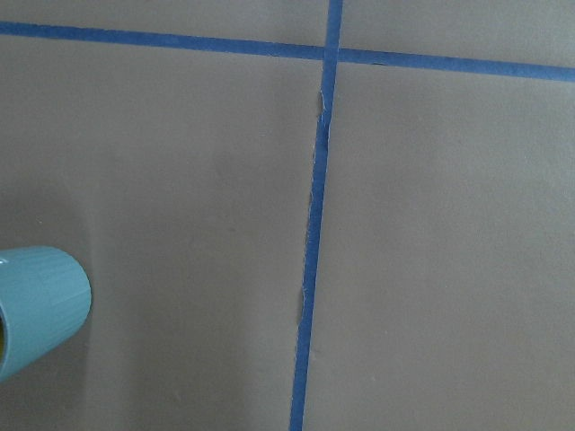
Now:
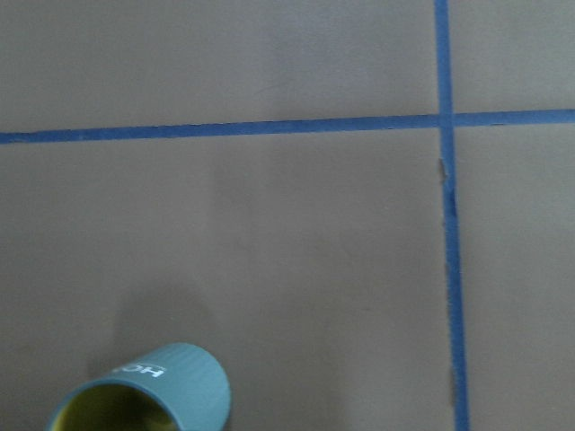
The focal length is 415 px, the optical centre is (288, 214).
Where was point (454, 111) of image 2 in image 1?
[339, 46]
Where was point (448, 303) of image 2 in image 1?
[309, 231]
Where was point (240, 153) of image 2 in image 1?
[123, 62]
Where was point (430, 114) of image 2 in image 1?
[317, 46]
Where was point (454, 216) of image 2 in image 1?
[325, 150]
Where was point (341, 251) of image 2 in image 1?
[214, 173]
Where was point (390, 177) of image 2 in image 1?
[269, 104]
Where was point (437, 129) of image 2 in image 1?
[321, 62]
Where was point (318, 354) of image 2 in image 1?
[181, 269]
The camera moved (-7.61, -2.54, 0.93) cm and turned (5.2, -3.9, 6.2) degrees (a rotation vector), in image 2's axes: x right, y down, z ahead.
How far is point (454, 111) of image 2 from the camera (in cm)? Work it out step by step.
Same point in image 1: (339, 46)
Lens distortion: small
With the camera's turn undone = (339, 46) rotated by (-5.2, 3.9, -6.2) degrees = (350, 81)
Parallax in x = 350 - 454 = -104 px
Pixels from centre = 350 - 288 = 62 px
Depth = (focal length * move right - pixels from centre * move ahead) / parallax = (415 * (-7.61) - 62 * 0.93) / (-104) = (-3158.15 - 57.66) / (-104) = -3215.81 / (-104) = 30.9 cm
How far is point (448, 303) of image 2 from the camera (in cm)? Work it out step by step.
Same point in image 1: (309, 231)
Lens distortion: small
With the camera's turn undone = (309, 231) rotated by (-5.2, 3.9, -6.2) degrees = (341, 265)
Parallax in x = 341 - 448 = -107 px
Pixels from centre = 341 - 288 = 53 px
Depth = (focal length * move right - pixels from centre * move ahead) / parallax = (415 * (-7.61) - 53 * 0.93) / (-107) = (-3158.15 - 49.29) / (-107) = -3207.44 / (-107) = 30.0 cm
